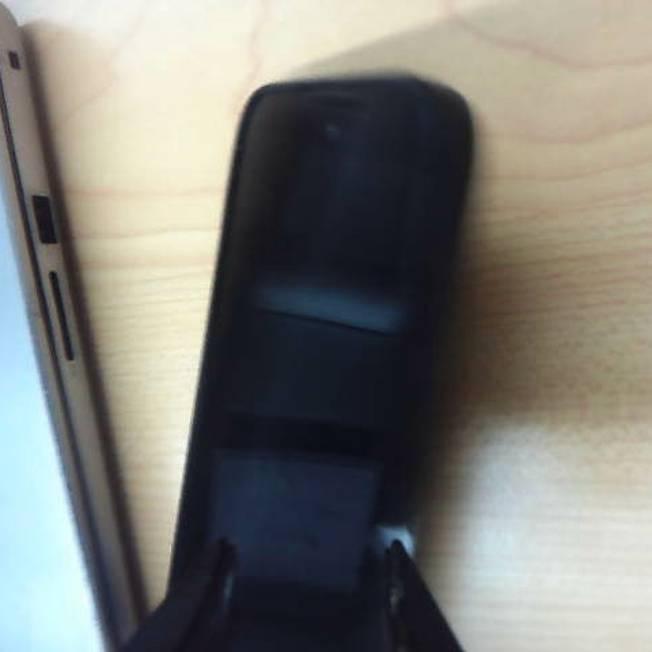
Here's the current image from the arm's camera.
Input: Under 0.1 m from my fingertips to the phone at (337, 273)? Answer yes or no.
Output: yes
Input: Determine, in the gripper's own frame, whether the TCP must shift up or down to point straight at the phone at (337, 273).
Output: up
